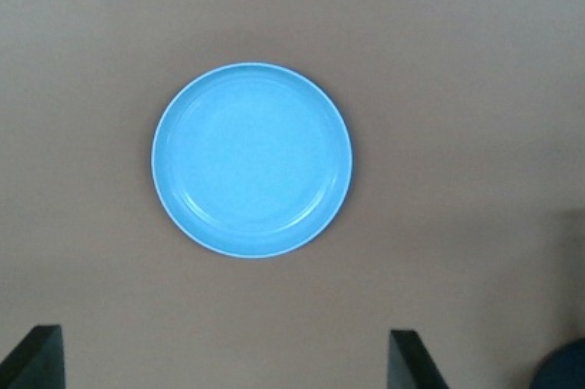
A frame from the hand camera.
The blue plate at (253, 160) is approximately 7.8 inches in width.
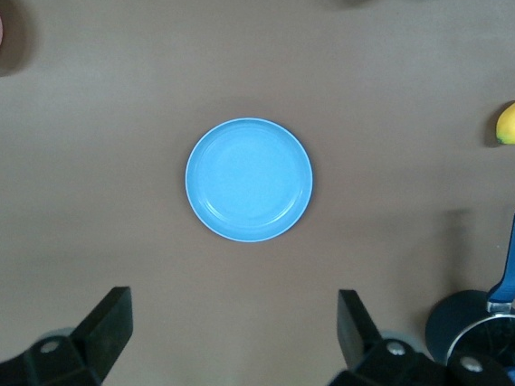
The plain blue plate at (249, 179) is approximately 7.8 inches in width.
